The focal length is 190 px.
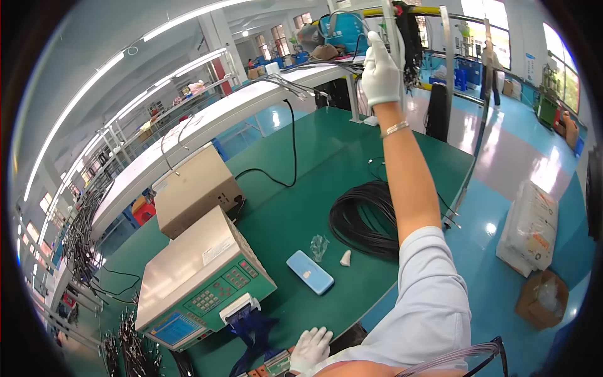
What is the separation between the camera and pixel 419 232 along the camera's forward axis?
10.18 inches

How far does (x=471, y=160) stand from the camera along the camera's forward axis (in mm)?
807

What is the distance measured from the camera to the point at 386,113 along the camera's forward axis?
301mm

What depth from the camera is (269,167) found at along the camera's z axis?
3.298 ft

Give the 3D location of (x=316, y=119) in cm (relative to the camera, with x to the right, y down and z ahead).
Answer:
(7.0, -54.7, 137.0)

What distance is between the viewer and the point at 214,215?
581mm

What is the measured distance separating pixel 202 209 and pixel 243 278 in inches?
19.03

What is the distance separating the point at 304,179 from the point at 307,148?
0.746 ft

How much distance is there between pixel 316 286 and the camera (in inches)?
19.54

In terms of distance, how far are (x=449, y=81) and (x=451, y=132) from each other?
429.8 centimetres

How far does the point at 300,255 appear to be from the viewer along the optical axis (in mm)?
590

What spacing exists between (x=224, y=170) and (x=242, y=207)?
19.9cm

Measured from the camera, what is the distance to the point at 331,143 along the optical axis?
1.050 m

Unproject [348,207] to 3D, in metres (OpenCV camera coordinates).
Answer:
(0.153, 0.053, 0.701)

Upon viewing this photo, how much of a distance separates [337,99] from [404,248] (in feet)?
5.700

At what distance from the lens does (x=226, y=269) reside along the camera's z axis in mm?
370

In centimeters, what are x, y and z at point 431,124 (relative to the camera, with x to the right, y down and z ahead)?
(73.3, -40.5, 91.6)
